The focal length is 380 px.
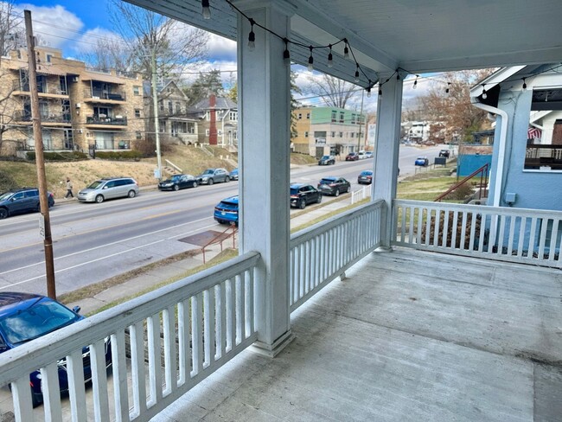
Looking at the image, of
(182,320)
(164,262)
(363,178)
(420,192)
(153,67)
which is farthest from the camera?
(420,192)

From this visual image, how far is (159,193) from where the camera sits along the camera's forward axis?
285 centimetres

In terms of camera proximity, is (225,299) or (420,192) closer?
(225,299)

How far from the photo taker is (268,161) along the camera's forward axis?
7.64 ft

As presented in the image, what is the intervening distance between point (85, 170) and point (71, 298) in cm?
93

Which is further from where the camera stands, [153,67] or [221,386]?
[153,67]

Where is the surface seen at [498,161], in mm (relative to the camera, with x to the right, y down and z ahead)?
(3427, -783, 5914)

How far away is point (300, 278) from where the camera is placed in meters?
3.10

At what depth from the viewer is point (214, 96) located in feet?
15.7

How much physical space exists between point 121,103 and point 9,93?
71cm

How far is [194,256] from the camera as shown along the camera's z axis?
394 cm

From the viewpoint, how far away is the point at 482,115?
11.5 m

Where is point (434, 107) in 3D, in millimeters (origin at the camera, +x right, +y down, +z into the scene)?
(5275, -3551, 12898)

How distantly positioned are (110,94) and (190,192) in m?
1.17

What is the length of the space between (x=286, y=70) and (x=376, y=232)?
293cm

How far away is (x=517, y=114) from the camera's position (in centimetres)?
571

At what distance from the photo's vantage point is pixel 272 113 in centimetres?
230

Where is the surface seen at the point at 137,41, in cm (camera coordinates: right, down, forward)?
(-104, -122, 271)

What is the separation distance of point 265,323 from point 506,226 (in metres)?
5.15

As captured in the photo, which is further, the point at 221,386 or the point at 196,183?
the point at 196,183

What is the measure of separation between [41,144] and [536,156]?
7.24 metres

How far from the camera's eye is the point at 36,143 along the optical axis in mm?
1657

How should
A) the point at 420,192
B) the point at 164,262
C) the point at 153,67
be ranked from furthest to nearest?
the point at 420,192
the point at 164,262
the point at 153,67
